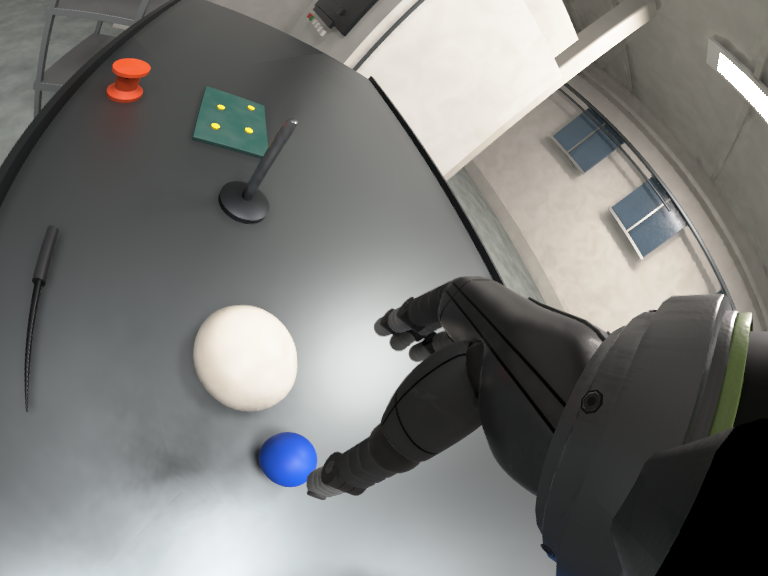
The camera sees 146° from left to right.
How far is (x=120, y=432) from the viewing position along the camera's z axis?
15.7 centimetres

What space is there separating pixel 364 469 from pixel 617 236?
6302 mm

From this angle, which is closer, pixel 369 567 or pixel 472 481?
pixel 369 567

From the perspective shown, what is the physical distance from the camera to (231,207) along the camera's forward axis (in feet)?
1.14

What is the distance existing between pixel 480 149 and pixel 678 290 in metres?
4.41

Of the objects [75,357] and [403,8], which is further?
[403,8]

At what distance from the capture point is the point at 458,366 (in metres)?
0.07

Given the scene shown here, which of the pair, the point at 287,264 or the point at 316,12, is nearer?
the point at 287,264

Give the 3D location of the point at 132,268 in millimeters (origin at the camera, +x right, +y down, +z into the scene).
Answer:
(-252, -20, 229)

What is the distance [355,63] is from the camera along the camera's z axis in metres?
1.54

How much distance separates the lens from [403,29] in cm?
138.8

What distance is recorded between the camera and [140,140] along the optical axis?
0.29 m

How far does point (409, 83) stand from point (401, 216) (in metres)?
1.69

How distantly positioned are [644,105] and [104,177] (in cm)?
768.1

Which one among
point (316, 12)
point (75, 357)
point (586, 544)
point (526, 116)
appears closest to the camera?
point (586, 544)

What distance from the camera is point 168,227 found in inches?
11.01

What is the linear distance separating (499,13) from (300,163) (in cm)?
205.3

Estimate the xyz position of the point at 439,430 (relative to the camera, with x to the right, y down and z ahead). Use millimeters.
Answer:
(15, 38, 73)

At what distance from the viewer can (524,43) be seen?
1.59 metres

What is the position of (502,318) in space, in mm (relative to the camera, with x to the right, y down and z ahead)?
(31, 8, 75)

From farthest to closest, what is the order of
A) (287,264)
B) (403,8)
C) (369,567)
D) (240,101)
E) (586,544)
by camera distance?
(403,8) > (240,101) > (287,264) > (369,567) > (586,544)

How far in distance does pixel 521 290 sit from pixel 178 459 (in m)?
4.81

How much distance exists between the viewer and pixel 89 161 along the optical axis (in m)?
0.22
